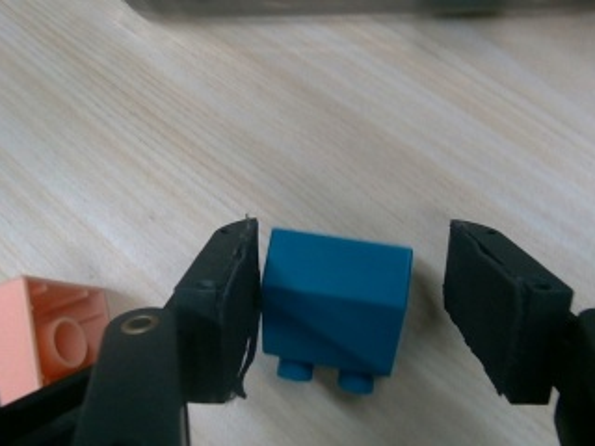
The light wooden tabletop located at (x=484, y=131) has a depth from the camera of 12.4 centimeters.
Of the small blue plastic building brick located at (x=337, y=301) and the spot at (x=144, y=78), the more distant from the viewpoint is the spot at (x=144, y=78).
Straight-line distance, the spot at (x=298, y=28) to the spot at (x=220, y=173): 5.9 centimeters.
In the real scene, the light wooden tabletop located at (x=484, y=131) and the small blue plastic building brick located at (x=337, y=301) are separated by 7.9 centimeters, point to point.
In this image, the depth of the spot at (x=298, y=28) is roughly 14.3 centimeters.
